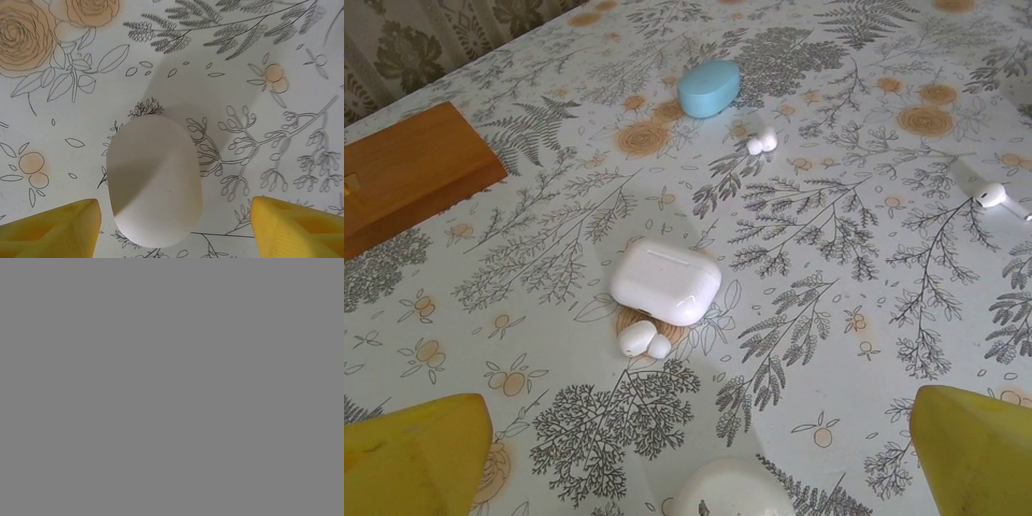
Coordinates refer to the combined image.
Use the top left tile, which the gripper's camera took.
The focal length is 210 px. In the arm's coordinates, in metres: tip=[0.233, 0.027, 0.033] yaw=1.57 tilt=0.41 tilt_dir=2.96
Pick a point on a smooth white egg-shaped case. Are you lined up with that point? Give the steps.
Smooth white egg-shaped case: at (154, 180)
Going straight down, the gripper lands at: (176, 208)
Error right in the image ≈ -0.009 m
Error up in the image ≈ 0.013 m
Image right, in the arm's axes = (cos(yaw), sin(yaw)) = (cos(1.57), sin(1.57)) = (0.001, 1.000)
Image up, in the arm's axes = (-sin(yaw), cos(yaw)) = (-1.000, 0.001)
Move = error right × image right + error up × image up = -0.009 × (0.001, 1.000) + 0.013 × (-1.000, 0.001) = (-0.013, -0.009) m
Goal = tip + move = (0.233, 0.027) + (-0.013, -0.009) = (0.220, 0.018) m
Length of the move = √((-0.013)² + (-0.009)²) = 0.016 m
Lined up (within 0.02 m)? 0.016 < 0.02, so yes
